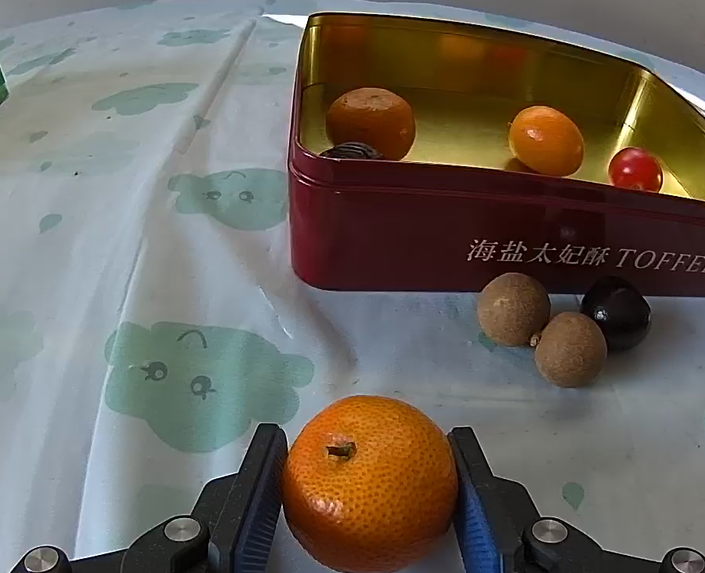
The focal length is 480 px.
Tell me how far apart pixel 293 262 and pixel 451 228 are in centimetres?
5.7

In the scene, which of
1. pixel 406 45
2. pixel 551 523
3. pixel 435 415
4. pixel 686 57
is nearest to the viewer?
pixel 551 523

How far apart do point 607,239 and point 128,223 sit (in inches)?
7.31

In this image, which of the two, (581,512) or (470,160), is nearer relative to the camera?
(581,512)

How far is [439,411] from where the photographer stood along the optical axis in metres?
0.14

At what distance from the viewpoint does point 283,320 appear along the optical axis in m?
0.16

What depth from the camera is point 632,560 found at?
67 mm

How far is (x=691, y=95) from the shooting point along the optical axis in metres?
0.41

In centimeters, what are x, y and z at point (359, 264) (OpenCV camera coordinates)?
(0.2, -0.7, 15.9)

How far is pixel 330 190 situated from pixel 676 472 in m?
0.14

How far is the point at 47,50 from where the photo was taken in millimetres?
352

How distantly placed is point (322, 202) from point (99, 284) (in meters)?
0.09

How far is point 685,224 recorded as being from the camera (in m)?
0.15

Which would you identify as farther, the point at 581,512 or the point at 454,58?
the point at 454,58

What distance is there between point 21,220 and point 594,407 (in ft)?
0.81

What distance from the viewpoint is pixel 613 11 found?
1.767ft

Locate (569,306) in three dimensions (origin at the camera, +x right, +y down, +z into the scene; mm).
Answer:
(83, 7, 171)

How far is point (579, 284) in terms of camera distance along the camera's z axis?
0.560ft

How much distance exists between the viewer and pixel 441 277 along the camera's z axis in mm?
165

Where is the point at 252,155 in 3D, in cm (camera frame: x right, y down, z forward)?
(-4.8, -6.4, 22.4)

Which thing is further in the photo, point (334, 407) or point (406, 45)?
point (406, 45)

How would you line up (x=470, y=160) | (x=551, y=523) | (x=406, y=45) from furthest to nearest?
1. (x=406, y=45)
2. (x=470, y=160)
3. (x=551, y=523)

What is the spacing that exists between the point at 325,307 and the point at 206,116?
15.5 cm
